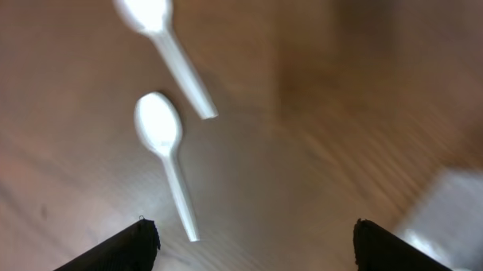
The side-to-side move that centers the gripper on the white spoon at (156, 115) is 104 mm to the left.
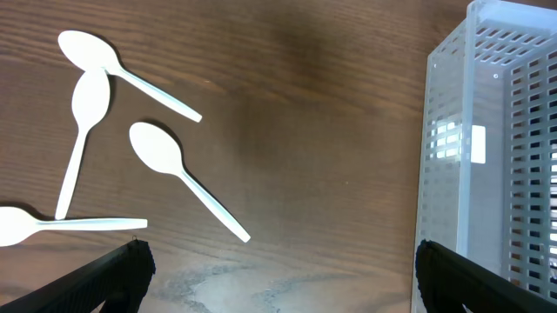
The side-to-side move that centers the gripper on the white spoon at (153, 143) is 135 mm to the left.
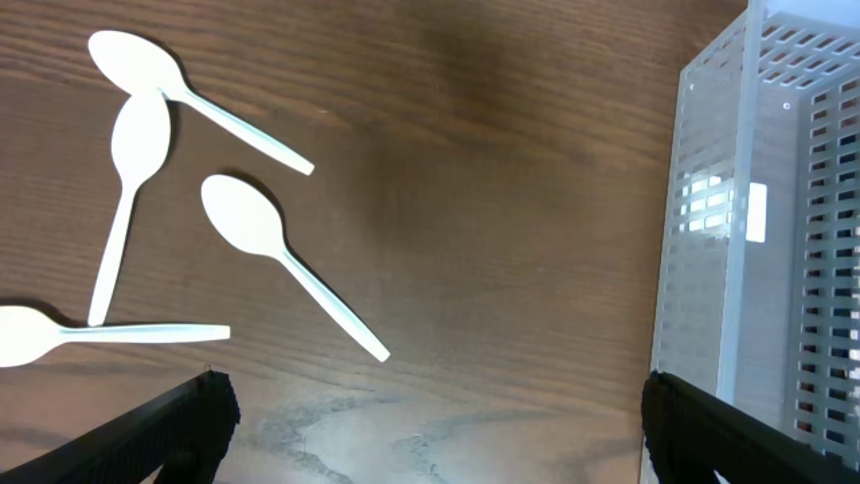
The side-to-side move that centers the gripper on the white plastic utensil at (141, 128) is 199 mm to the left.
